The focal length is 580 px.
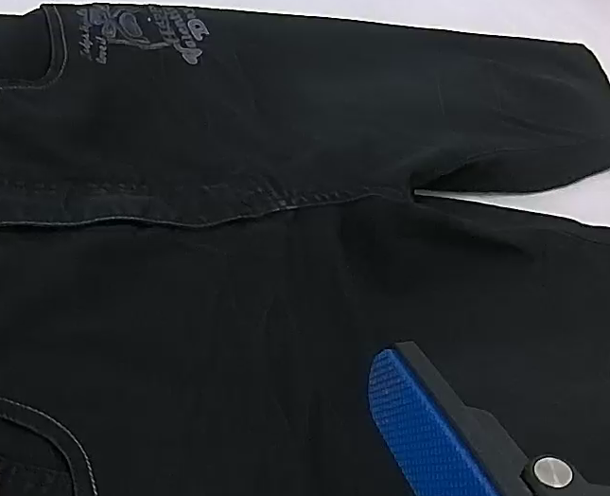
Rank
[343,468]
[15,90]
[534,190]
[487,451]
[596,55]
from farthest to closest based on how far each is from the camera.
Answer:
[596,55]
[534,190]
[15,90]
[343,468]
[487,451]

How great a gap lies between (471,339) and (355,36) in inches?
11.80

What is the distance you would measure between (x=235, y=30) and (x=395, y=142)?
160 millimetres

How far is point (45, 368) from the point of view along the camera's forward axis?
0.228 metres

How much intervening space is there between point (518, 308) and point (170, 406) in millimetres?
229

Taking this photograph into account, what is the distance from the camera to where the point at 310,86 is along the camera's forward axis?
17.03 inches

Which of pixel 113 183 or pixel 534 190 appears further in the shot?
pixel 534 190

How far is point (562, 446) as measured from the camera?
297 millimetres

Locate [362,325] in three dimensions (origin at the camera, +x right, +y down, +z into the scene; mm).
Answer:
(31, 40, 305)

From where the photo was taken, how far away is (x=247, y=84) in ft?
1.346

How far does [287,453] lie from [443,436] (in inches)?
6.14

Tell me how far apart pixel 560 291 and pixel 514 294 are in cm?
4.5

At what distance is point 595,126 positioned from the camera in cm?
56.9

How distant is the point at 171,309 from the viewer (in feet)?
0.882

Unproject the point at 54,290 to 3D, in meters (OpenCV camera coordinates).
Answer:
(-0.115, 0.021, 0.257)

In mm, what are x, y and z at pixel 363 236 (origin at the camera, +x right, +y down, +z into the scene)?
(35, -6, 348)

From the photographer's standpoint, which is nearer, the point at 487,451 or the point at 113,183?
the point at 487,451

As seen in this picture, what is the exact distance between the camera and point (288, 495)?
230 millimetres

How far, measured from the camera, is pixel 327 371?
0.278 metres

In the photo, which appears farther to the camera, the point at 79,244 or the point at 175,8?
the point at 175,8

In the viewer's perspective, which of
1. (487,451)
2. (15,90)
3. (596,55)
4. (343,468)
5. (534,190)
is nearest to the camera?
(487,451)

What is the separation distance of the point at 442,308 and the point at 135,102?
231 mm

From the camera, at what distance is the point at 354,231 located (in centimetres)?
34.7
